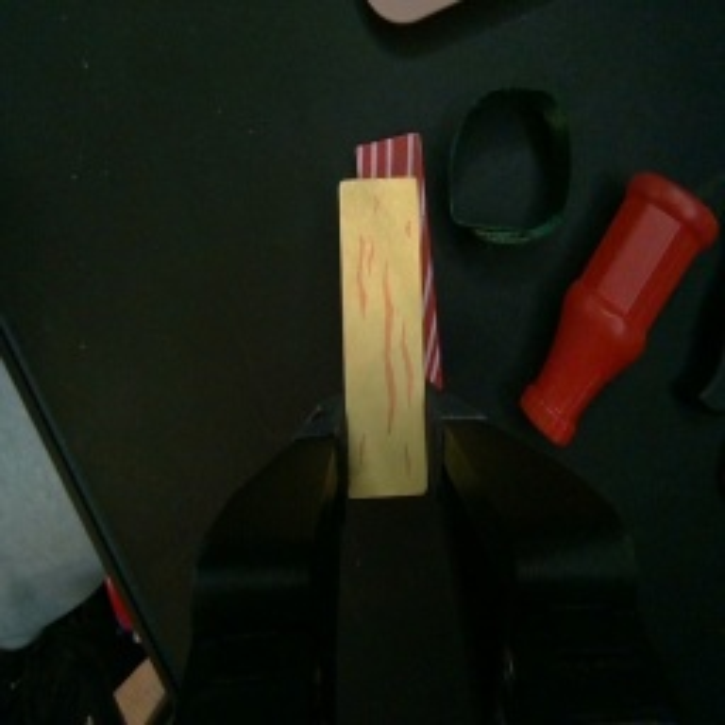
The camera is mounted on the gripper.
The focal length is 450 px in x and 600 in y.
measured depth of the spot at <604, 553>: 7.2 cm.
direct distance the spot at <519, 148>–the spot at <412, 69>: 4.7 cm.
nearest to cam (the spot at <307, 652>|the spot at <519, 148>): The spot at <307, 652>.
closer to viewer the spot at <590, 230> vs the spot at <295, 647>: The spot at <295, 647>.
